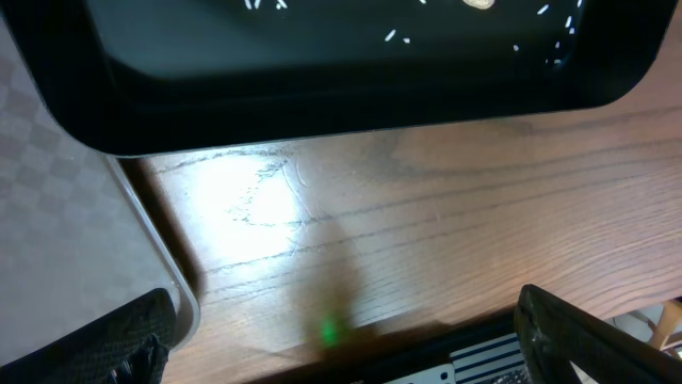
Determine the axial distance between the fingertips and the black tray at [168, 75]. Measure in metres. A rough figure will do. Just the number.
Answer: 0.11
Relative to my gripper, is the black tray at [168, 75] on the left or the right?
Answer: left
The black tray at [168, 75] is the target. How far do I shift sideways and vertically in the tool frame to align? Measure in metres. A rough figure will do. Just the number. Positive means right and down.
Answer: -0.08, -0.05
